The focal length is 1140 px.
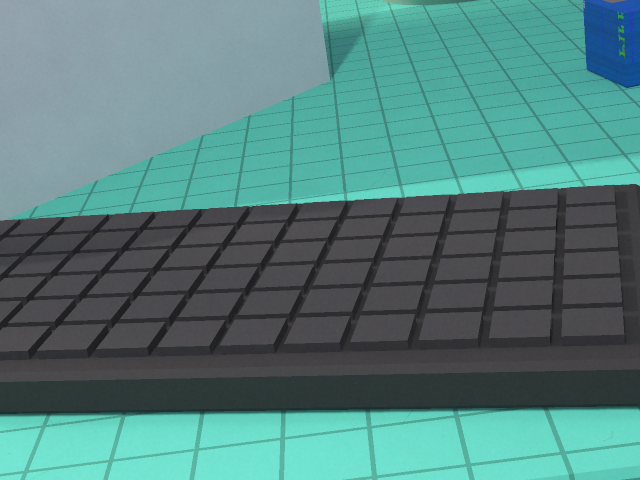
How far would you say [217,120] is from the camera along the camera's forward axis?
0.594 m

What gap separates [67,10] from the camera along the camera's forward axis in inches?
20.24

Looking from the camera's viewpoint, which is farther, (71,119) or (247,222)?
(71,119)

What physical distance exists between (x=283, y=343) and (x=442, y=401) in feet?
0.164

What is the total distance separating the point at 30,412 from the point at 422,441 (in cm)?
11.9

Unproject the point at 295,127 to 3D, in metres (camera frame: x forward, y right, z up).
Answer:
(0.577, -0.012, 0.057)

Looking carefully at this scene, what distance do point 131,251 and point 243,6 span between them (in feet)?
0.768

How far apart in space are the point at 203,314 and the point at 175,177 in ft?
0.638

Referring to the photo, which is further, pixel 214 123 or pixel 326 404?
pixel 214 123

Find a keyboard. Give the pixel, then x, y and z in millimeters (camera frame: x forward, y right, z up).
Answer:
[327, 305], at (337, 2, -19)

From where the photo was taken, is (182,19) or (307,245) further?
(182,19)

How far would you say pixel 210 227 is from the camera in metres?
0.412

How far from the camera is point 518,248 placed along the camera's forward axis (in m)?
0.356

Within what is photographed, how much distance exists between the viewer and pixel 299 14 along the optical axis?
629mm

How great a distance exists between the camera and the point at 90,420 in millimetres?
328

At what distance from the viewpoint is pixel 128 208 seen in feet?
1.629

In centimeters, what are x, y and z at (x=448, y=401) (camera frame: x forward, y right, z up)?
(30.3, 3.4, -4.3)

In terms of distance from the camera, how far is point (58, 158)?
52.2 centimetres
